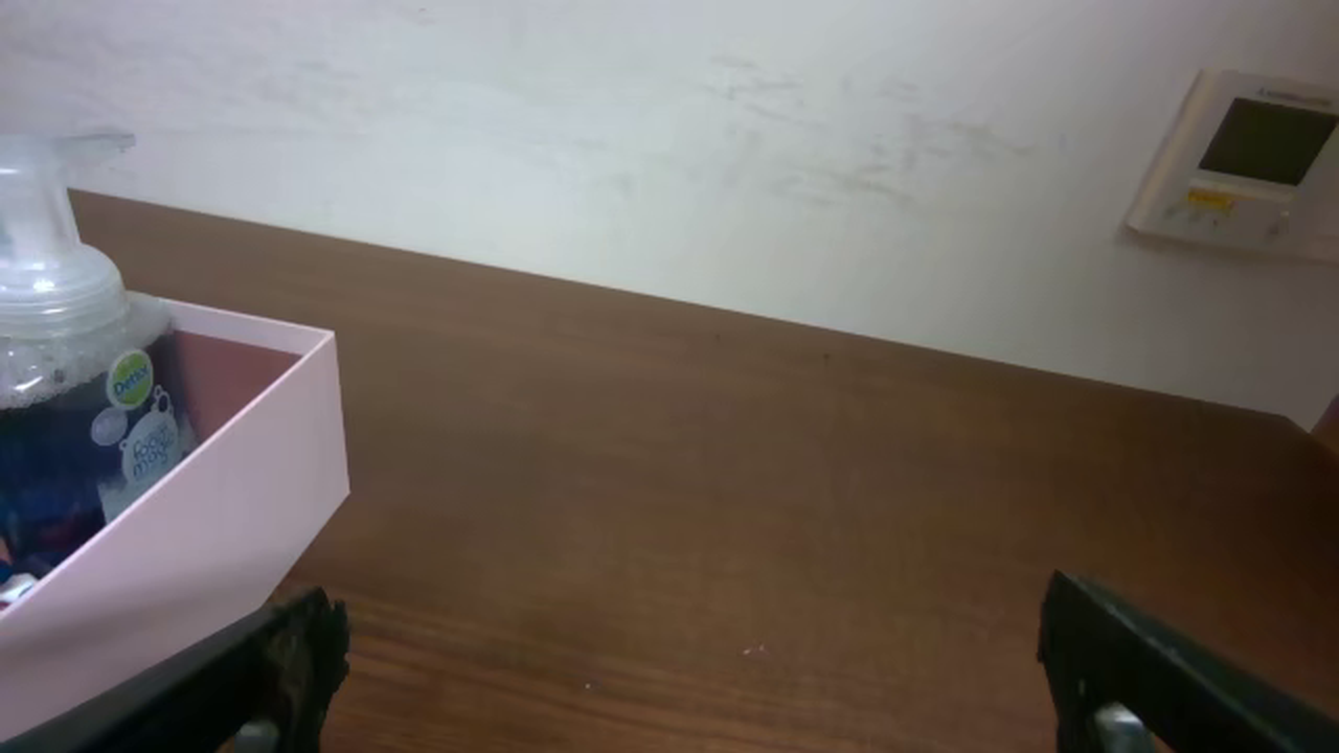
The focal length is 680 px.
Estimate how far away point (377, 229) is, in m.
0.625
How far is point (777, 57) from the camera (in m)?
0.532
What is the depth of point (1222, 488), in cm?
50.2
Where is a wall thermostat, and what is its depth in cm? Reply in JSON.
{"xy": [1239, 185], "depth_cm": 54.2}
